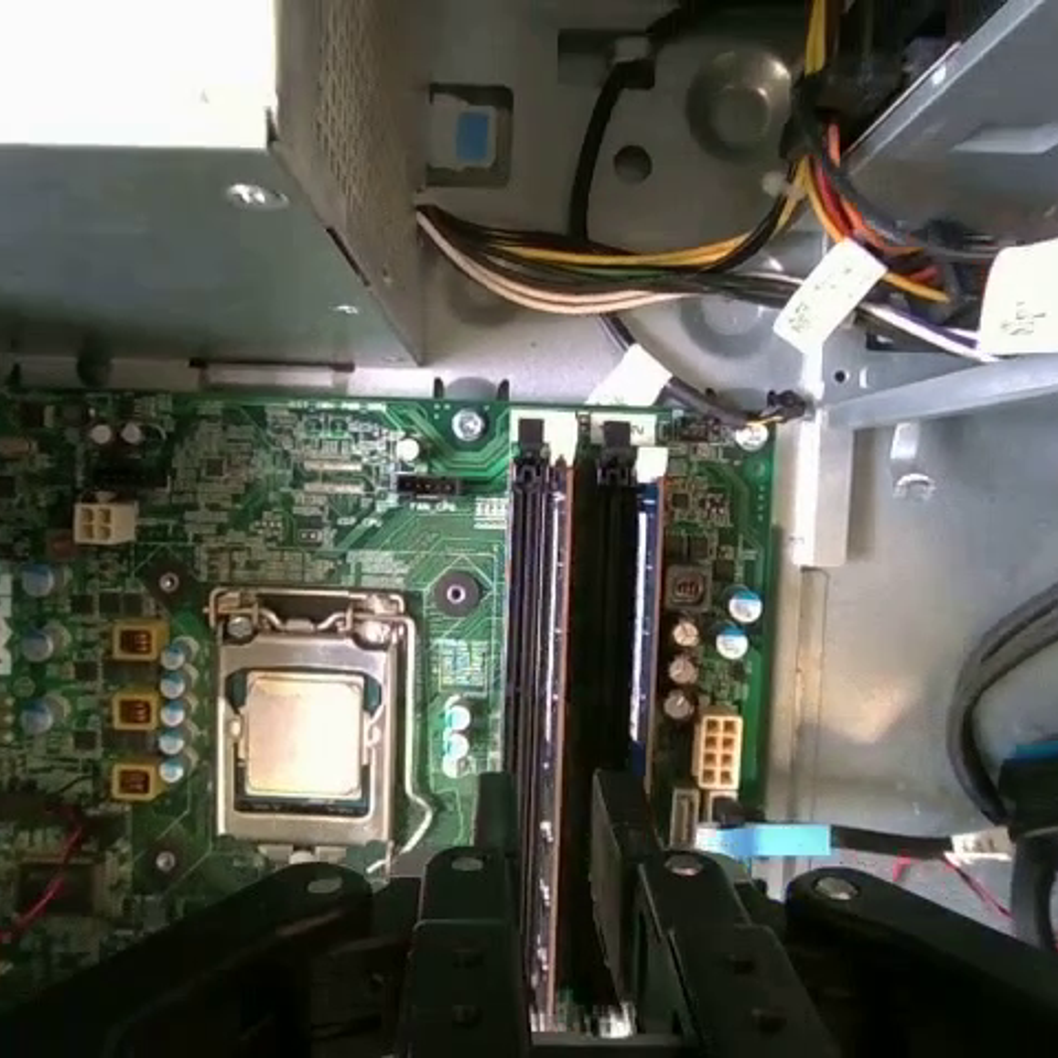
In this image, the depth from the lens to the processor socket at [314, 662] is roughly 22.3 centimeters.
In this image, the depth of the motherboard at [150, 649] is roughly 22.2 centimeters.
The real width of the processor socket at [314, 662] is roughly 4.7 centimeters.
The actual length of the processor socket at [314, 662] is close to 6.7 centimeters.
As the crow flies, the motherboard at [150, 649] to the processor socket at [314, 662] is 4.2 centimeters.
